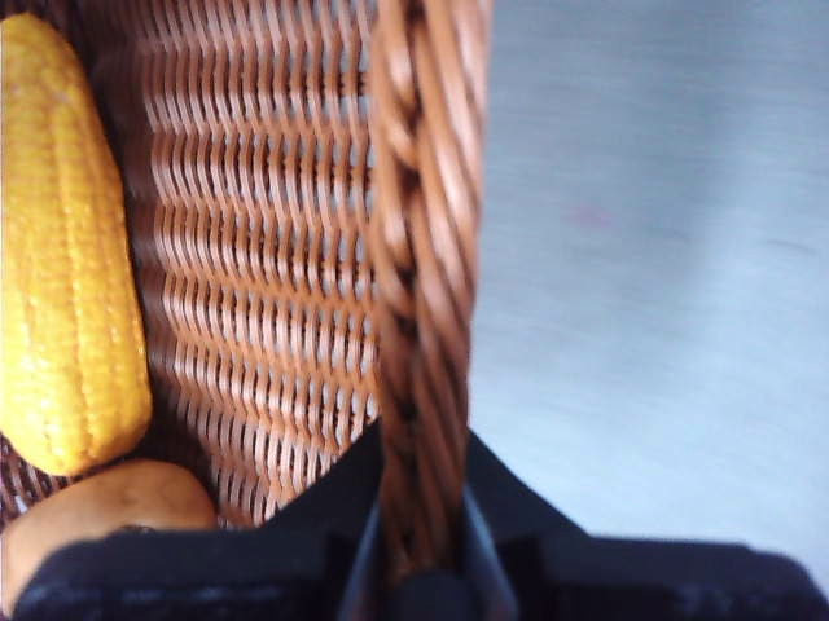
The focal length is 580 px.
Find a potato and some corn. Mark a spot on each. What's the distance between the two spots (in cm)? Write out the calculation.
Potato: at (97, 516), depth ≈ 17.2 cm
Corn: at (65, 245), depth ≈ 17.6 cm
Difference across the image ≈ 8.1 cm
Depth difference = 17.6 − 17.2 = 0.4 cm
Total distance = √(difference across the image² + depth difference²) = √(8.1² + 0.4²) = 8.1 cm
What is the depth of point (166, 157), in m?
0.184
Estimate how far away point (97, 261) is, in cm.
18.2
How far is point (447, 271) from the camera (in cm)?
8.5
